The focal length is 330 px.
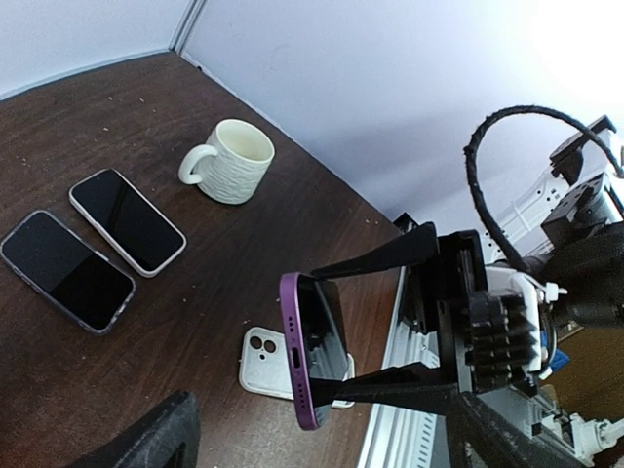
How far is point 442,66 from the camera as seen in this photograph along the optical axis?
56.0 cm

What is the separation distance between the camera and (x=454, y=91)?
0.579 meters

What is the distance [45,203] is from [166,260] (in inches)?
6.62

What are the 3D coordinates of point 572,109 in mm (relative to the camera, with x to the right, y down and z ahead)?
(523, -279, 503)

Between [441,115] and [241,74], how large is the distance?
0.463 metres

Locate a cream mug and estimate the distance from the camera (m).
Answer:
(231,159), 0.404 m

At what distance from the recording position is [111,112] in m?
0.420

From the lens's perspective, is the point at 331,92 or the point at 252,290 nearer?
the point at 252,290

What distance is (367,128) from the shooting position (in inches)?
26.87

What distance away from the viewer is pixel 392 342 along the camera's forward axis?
49.5 cm

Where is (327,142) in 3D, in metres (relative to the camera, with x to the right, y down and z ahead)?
(0.015, -0.233, 0.730)

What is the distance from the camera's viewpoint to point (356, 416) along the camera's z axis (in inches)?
14.85

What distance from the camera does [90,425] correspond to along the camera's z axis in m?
0.207

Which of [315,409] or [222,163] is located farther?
[222,163]

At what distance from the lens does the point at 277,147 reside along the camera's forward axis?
2.056ft

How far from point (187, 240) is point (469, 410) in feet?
1.230

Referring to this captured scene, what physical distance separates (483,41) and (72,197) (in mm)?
721

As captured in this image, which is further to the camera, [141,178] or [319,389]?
[141,178]
